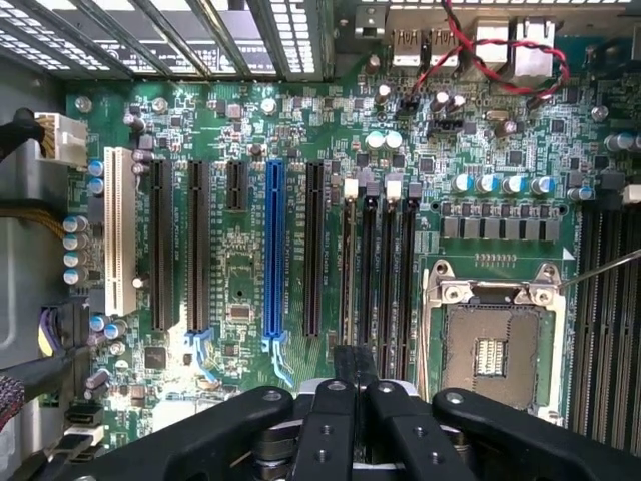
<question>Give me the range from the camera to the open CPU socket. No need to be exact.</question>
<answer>About 21 cm from the camera.</answer>
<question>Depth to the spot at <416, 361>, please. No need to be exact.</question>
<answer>Somewhere near 21 cm.</answer>
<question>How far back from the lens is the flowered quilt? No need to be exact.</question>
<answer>No flowered quilt in view, so I can't say.</answer>
